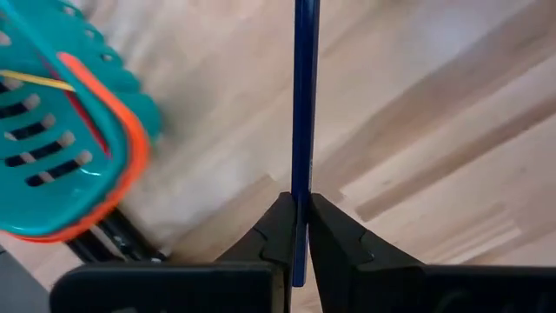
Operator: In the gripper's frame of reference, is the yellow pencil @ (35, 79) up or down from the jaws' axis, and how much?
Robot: Up 3 cm.
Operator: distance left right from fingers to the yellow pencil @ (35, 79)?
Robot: Left 26 cm.
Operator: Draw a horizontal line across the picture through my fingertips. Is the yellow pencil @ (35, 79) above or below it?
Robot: Above.
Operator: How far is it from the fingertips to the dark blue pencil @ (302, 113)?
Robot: Approx. 4 cm.
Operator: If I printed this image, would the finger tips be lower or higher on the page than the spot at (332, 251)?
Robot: Higher.
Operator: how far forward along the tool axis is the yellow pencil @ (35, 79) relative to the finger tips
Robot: Approx. 20 cm.
